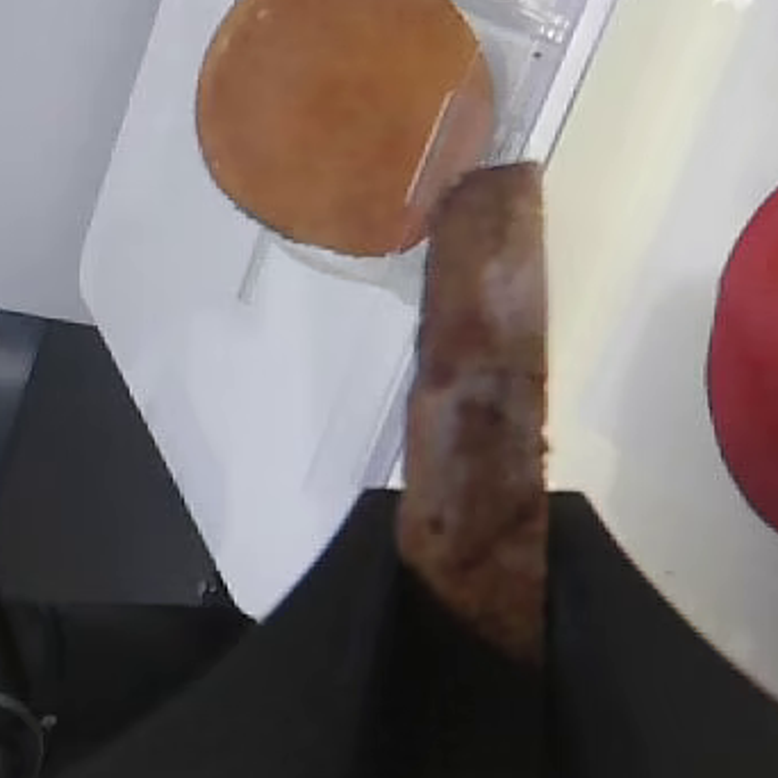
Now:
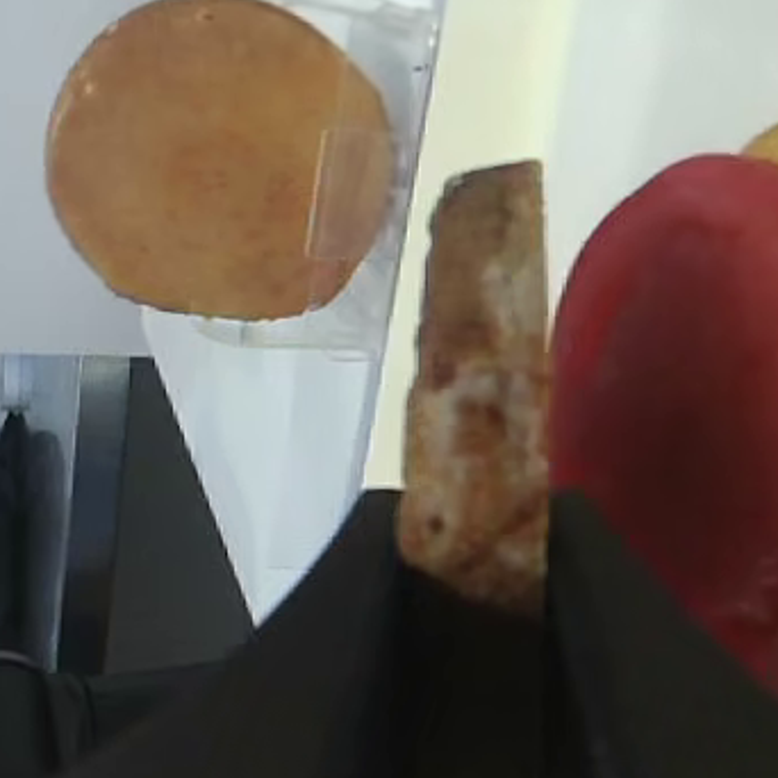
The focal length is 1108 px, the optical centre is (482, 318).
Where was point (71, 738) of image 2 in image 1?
[34, 649]
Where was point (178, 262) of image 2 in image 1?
[296, 187]
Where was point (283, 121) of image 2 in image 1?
[412, 79]
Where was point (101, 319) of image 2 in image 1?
[37, 276]
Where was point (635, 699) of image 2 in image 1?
on the gripper
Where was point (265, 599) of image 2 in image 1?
[237, 542]
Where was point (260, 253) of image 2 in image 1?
[365, 193]
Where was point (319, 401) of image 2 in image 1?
[350, 351]
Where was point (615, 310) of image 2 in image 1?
out of view
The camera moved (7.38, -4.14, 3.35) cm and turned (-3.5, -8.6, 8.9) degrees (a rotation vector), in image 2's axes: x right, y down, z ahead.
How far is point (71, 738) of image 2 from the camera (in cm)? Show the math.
Same point in image 1: (34, 649)
Lens distortion: small
With the camera's turn undone = (34, 649) rotated by (3.5, 8.6, -8.9) degrees = (270, 613)
Shift in x = 270 - 71 = 199 px
Pixels from centre = 270 - 482 = -212 px
Depth = (focal length * move right - pixels from centre * move ahead) / shift = (1108 * 7.38 - (-212) * 3.35) / 199 = (8177.04 - (-710.2)) / 199 = 8887.24 / 199 = 44.7 cm
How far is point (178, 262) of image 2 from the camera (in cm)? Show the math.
Same point in image 1: (296, 187)
Lens distortion: small
With the camera's turn undone = (296, 187) rotated by (3.5, 8.6, -8.9) degrees = (440, 138)
Shift in x = 440 - 178 = 262 px
Pixels from centre = 440 - 482 = -42 px
Depth = (focal length * move right - pixels from centre * move ahead) / shift = (1108 * 7.38 - (-42) * 3.35) / 262 = (8177.04 - (-140.7)) / 262 = 8317.74 / 262 = 31.7 cm
